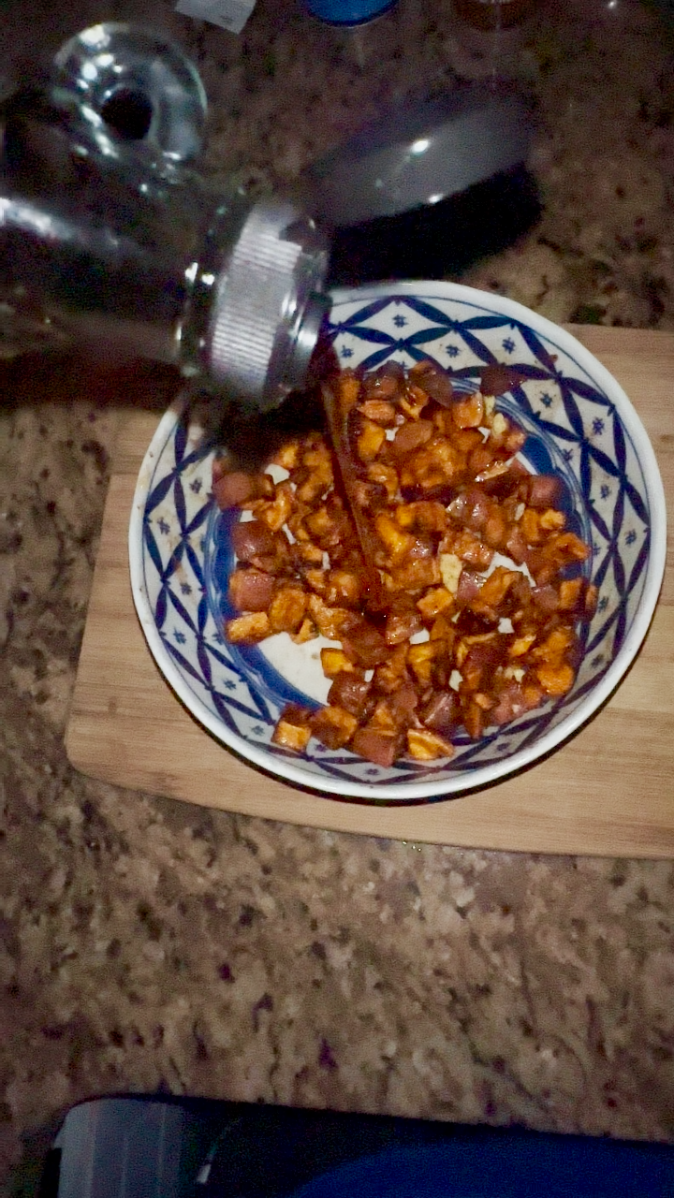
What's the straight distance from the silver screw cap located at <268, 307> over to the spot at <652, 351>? Around 0.217m.
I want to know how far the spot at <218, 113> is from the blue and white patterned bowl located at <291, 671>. Around 0.282m.
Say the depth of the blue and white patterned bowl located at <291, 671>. Around 0.459m.
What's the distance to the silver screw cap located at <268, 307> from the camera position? Around 0.314m.
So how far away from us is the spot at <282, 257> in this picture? Around 0.315m.
